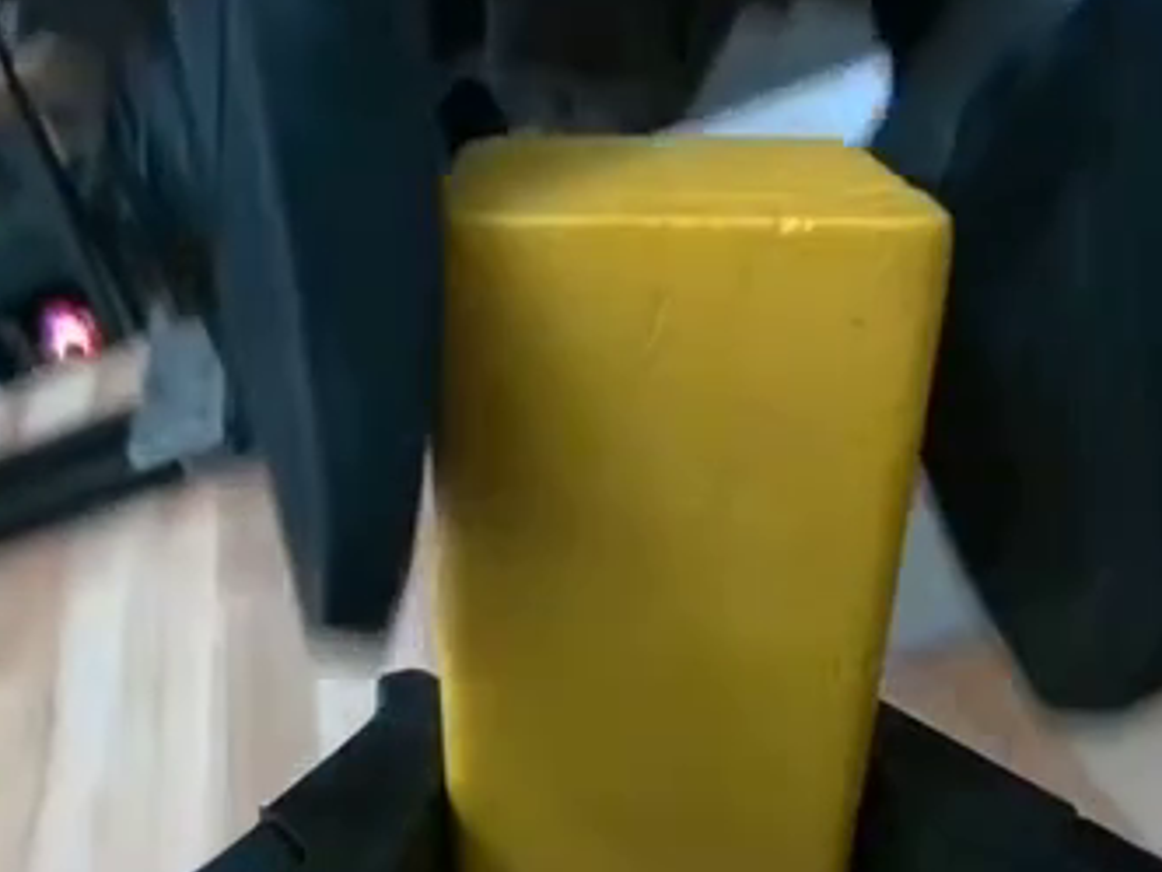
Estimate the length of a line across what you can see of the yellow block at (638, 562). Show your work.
Actual size ≈ 2.8 cm
Edge pixels: (441, 555), (892, 573)
Size in the image = sqrt((892 - 441)^2 + (573 - 555)^2) = 451 px
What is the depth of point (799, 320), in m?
0.063
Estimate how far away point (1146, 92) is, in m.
0.075
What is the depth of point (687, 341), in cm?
6.4
